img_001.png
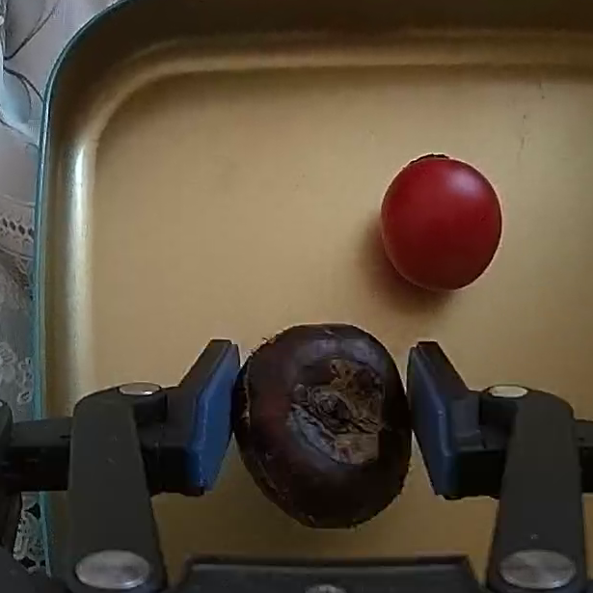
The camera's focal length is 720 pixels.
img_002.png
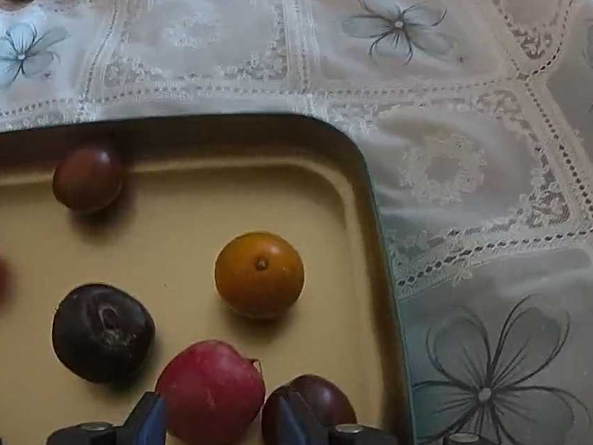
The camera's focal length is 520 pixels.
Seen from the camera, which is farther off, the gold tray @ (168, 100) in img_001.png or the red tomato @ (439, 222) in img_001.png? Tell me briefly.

the gold tray

